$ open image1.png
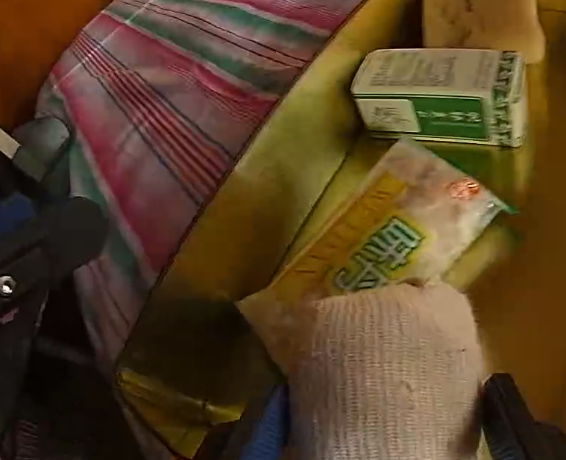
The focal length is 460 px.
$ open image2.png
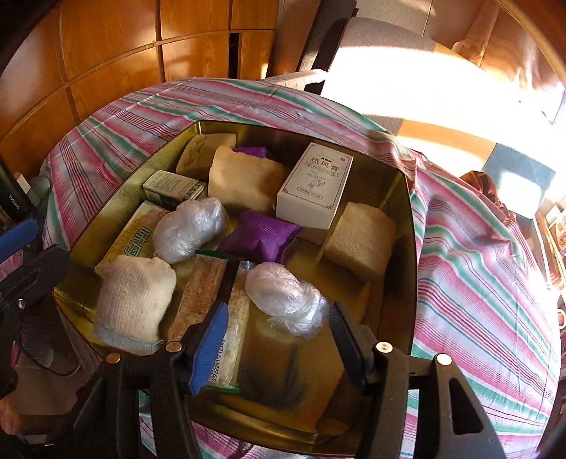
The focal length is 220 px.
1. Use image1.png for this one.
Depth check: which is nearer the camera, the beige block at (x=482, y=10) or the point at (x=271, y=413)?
The point at (x=271, y=413)
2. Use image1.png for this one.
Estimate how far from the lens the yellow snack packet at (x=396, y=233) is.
14.8 cm
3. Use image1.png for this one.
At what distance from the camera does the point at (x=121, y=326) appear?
23.4 cm
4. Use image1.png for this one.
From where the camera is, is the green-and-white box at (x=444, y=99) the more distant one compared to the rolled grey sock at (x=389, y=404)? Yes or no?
Yes
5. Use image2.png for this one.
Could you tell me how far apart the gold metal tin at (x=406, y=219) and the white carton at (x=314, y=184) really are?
9.6 cm
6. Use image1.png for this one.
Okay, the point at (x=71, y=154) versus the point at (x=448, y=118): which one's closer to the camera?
The point at (x=448, y=118)
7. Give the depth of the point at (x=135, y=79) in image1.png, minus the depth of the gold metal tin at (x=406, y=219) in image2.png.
20.8 cm
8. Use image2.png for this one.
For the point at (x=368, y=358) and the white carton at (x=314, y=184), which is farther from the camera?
The white carton at (x=314, y=184)
